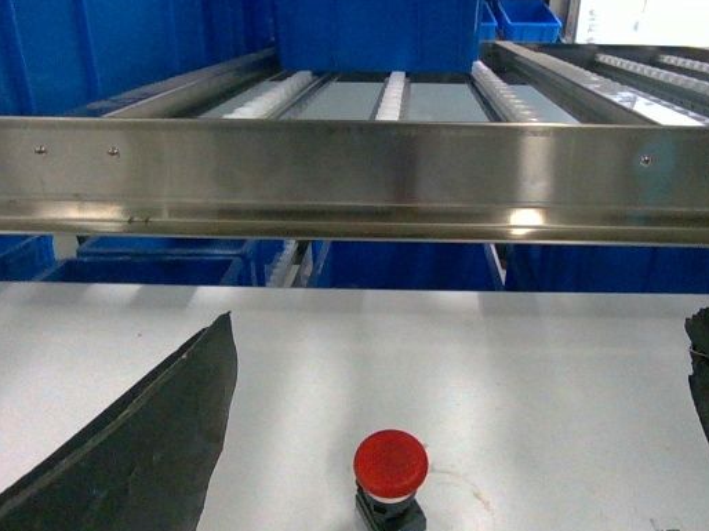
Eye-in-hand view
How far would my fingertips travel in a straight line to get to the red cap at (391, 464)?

Estimated at 21.0 cm.

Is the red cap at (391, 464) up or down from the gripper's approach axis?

Go down.

